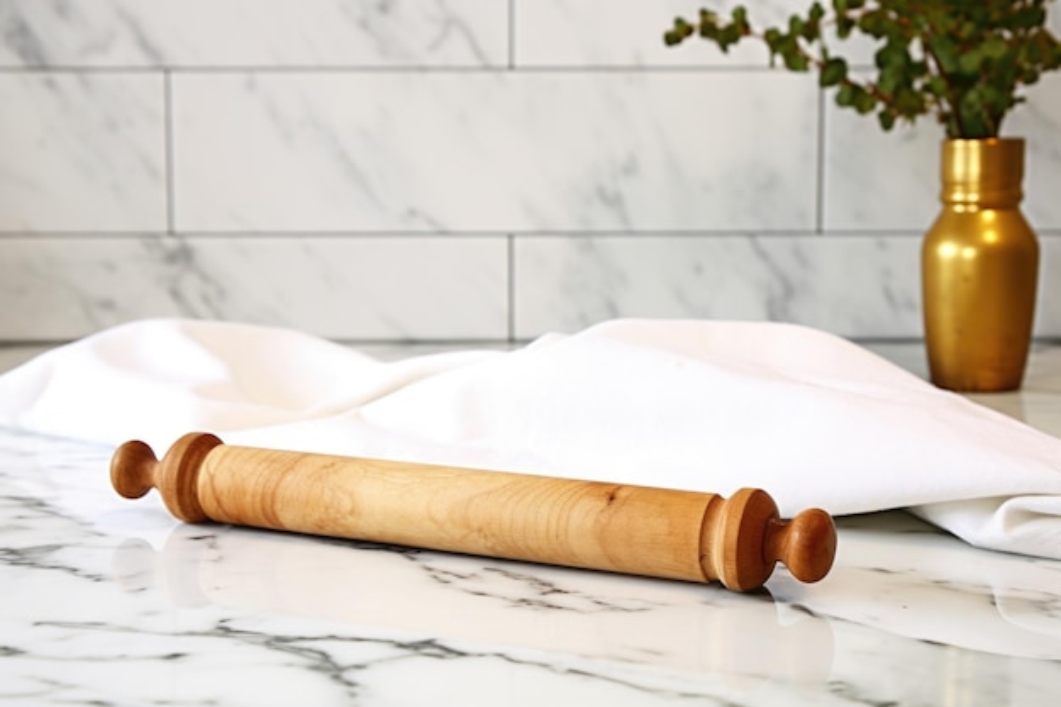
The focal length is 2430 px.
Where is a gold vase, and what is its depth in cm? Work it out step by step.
Pixel: (980, 270)
Opposite edges: (977, 389), (983, 141)
Size in pixels = √((983 - 977)² + (389 - 141)²) = 248 px
Physical size ≈ 16.2 cm
Depth = focal length × physical size / size in pixels = 2430 × 16.2 / 248 = 158.7 cm
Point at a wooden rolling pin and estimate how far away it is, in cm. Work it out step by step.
Pixel: (482, 514)
Opposite edges: (111, 468), (833, 550)
Size in pixels = √((833 - 111)² + (550 - 468)²) = 727 px
Physical size ≈ 33.4 cm
Depth = focal length × physical size / size in pixels = 2430 × 33.4 / 727 = 111.6 cm
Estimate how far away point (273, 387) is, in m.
1.440
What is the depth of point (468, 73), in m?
1.849
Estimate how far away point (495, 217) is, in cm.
186.3
